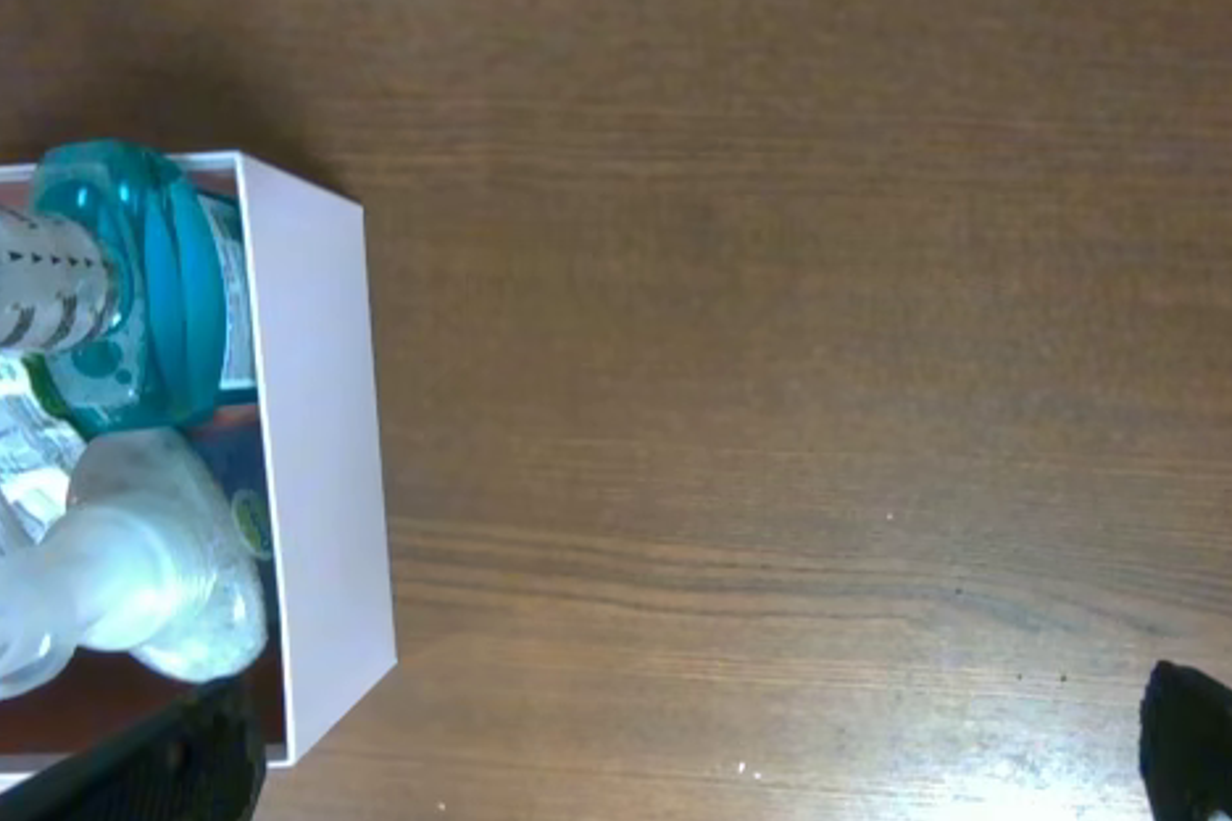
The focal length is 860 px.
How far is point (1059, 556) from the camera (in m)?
0.345
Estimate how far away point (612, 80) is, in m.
0.338
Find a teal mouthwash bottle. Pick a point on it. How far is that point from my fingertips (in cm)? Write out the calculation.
Where the fingertips would meet: pixel (667, 726), depth ~ 9.5 cm
Teal mouthwash bottle: pixel (101, 282), depth ~ 20.2 cm
Forward = object depth - fingertip depth = 20.2 - 9.5 = 10.7 cm
Right of the fingertips ~ -13.5 cm
Down from the fingertips ~ -6.6 cm
Straight-line distance = sqrt(forward**2 + right**2 + down**2) = sqrt(10.7**2 + (-13.5)**2 + (-6.6)**2) = 18.4 cm
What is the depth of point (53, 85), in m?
0.347
